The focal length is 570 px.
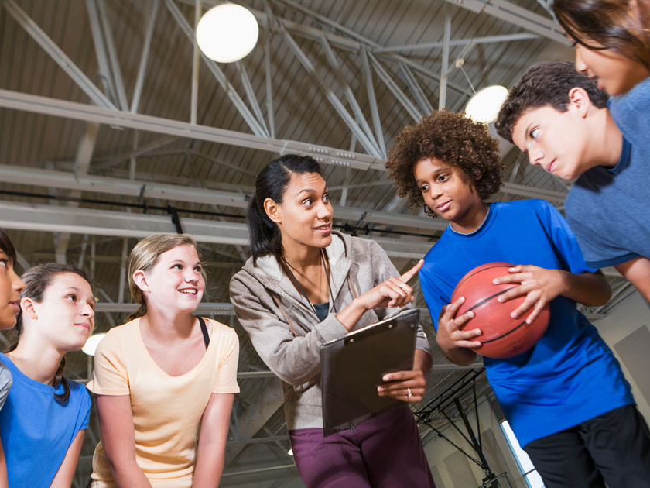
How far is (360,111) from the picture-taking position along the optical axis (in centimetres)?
734

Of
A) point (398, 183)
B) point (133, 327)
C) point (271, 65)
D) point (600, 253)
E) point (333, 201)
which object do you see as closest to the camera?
point (600, 253)

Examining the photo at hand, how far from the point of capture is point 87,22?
6.53 m

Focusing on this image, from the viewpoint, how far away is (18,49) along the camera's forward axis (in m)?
6.35

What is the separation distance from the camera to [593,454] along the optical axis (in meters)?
2.10

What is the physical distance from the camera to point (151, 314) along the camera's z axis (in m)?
2.57

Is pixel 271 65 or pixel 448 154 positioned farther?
pixel 271 65

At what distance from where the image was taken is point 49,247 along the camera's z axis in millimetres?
8914

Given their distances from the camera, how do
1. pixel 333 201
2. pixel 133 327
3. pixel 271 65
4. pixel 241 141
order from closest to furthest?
pixel 133 327 → pixel 241 141 → pixel 271 65 → pixel 333 201

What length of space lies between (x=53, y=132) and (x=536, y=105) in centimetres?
681

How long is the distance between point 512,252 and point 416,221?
5.97 m

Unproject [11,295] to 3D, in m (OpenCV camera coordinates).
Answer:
(-1.07, 0.18, 1.93)

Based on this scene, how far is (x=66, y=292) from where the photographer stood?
258 cm

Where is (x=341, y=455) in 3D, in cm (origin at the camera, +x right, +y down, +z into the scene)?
(6, 78, 213)

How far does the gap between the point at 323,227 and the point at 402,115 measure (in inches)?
263

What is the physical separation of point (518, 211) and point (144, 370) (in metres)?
1.78

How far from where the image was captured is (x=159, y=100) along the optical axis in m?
7.69

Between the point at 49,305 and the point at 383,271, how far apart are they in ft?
4.96

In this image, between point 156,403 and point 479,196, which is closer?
point 156,403

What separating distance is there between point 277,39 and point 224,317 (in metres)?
6.27

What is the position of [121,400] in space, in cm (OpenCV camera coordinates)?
(-84, 64, 234)

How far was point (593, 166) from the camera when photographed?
6.71ft

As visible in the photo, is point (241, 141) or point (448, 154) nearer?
point (448, 154)
